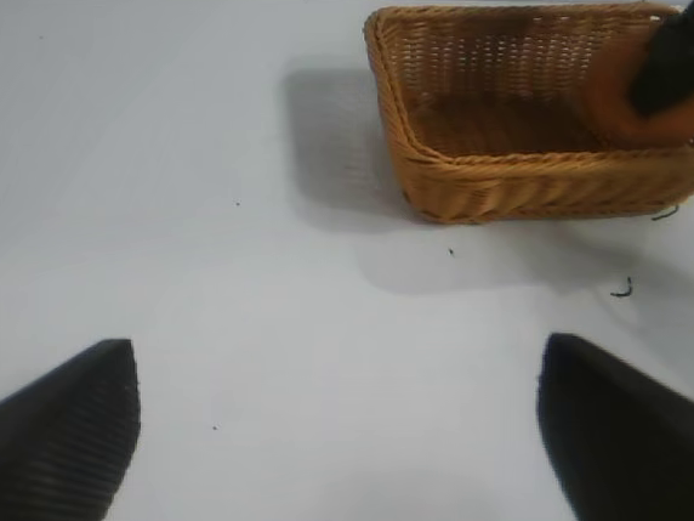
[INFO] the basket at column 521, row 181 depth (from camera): 16.6 inches
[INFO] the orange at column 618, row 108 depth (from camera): 18.7 inches
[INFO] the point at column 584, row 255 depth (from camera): 18.7 inches
